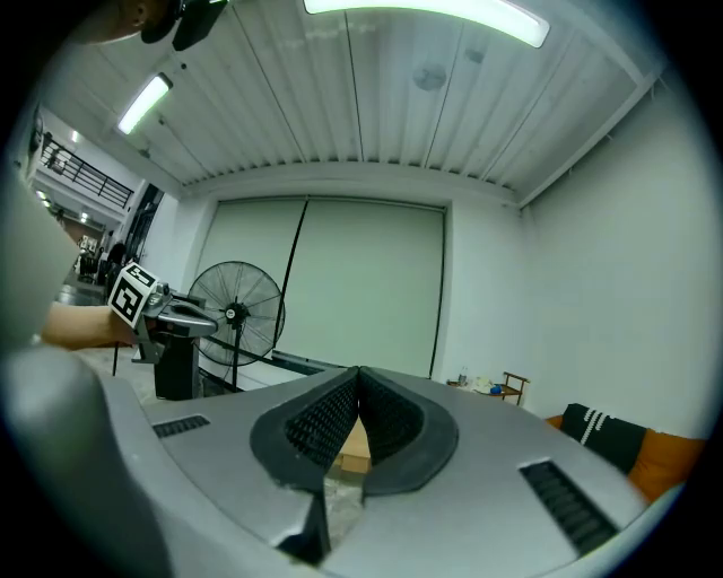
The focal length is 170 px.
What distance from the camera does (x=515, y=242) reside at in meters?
1.526

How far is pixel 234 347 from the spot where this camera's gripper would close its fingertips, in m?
1.483

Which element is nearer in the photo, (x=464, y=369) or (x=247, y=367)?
(x=464, y=369)

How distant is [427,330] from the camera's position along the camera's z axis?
1.684 meters

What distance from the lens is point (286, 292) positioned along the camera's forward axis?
73.00 inches

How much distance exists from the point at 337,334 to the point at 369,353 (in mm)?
396

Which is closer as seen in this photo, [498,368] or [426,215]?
[498,368]

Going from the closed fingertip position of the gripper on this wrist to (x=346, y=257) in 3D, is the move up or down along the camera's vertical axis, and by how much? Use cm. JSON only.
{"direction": "up", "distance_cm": 37.4}

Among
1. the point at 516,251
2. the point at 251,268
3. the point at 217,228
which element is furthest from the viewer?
the point at 217,228

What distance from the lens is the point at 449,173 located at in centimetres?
161.8

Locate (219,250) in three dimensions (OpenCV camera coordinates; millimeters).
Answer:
(-2105, -543, 2050)

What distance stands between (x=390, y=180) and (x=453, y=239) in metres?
0.932

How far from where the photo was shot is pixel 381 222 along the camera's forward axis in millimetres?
1900

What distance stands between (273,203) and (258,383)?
2.277 metres

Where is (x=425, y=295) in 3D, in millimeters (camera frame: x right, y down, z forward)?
(664, 89, 1740)

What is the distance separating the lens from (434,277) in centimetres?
176.2

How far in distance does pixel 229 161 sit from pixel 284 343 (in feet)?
8.618

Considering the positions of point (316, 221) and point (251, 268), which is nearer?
point (251, 268)

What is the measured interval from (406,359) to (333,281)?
1.127m

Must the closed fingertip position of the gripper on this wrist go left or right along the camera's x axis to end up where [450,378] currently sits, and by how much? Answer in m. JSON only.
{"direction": "right", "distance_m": 0.830}

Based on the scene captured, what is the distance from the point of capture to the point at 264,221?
2044 mm

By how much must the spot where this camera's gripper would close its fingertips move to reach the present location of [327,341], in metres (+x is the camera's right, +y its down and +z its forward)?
(-0.370, 0.528, 1.633)

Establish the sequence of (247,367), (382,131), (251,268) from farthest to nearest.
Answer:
1. (247,367)
2. (382,131)
3. (251,268)

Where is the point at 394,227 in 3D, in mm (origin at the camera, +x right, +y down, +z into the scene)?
(370, -684, 1881)

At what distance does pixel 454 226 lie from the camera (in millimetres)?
1617

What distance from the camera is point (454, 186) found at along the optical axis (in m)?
1.587

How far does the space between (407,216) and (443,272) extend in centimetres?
78.0
